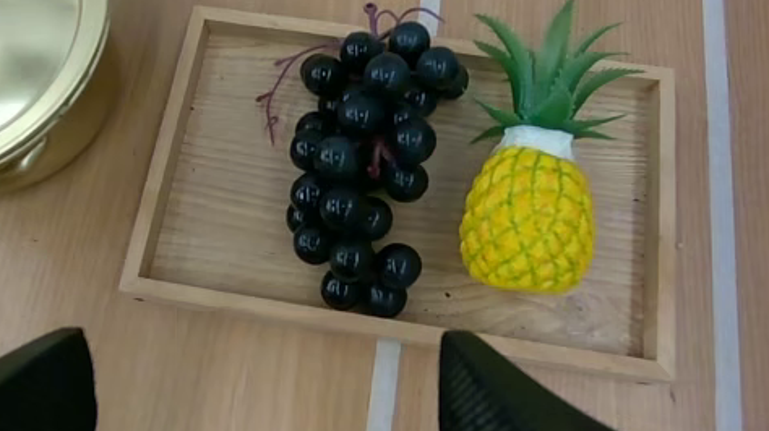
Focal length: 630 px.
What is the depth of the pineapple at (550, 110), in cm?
27.8
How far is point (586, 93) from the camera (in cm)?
29.1
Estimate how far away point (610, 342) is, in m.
0.304
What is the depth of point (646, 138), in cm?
33.3
